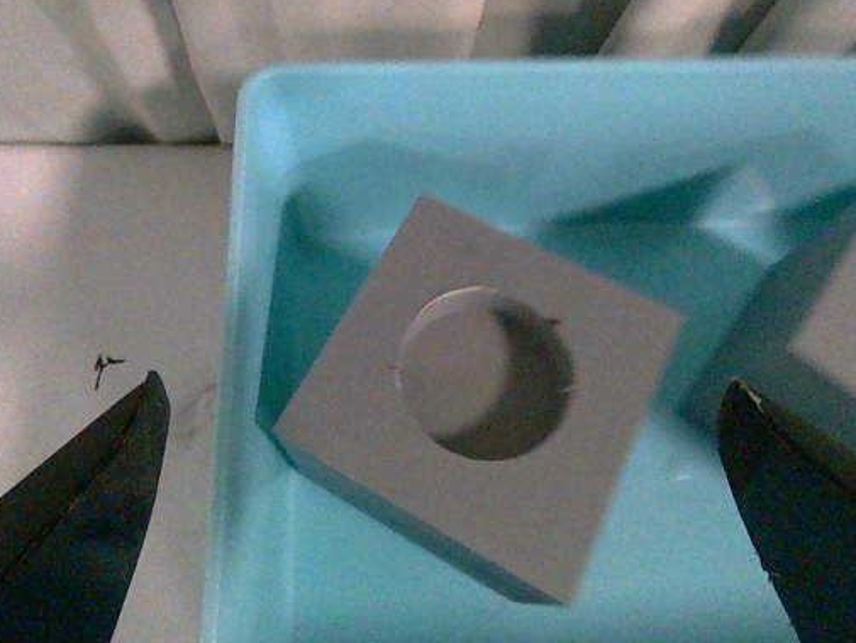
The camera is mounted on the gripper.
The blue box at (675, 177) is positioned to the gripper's right.
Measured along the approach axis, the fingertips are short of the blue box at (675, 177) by 18.0 cm.
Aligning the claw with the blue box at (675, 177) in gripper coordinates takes 12.0 cm right and 4.7 cm down.
